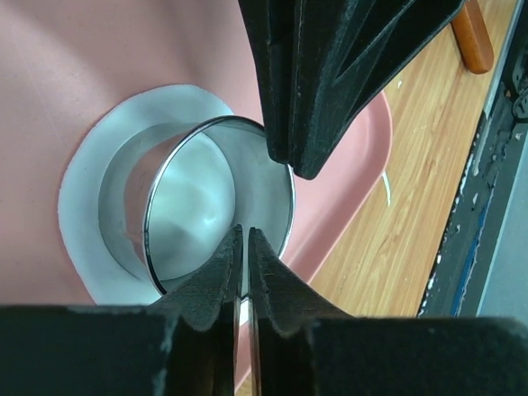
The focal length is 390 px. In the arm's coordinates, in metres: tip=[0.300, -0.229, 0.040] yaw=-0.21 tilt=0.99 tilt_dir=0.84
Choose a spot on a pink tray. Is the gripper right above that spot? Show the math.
Pink tray: at (6, 53)
Going straight down, the gripper lands at: (204, 224)
Gap right in the picture ≈ -0.074 m
Gap up in the picture ≈ 0.062 m
Picture right, in the arm's axes = (cos(yaw), sin(yaw)) = (cos(-0.21), sin(-0.21)) = (0.978, -0.208)
Picture up, in the arm's axes = (-sin(yaw), cos(yaw)) = (0.208, 0.978)
Move = gap right × picture right + gap up × picture up = -0.074 × (0.978, -0.208) + 0.062 × (0.208, 0.978) = (-0.059, 0.076) m
New position = tip + move = (0.300, -0.229) + (-0.059, 0.076) = (0.241, -0.153) m
Distance to move = √((-0.059)² + 0.076²) = 0.096 m
Lined up (within 0.02 m)? 0.096 ≥ 0.02, so no
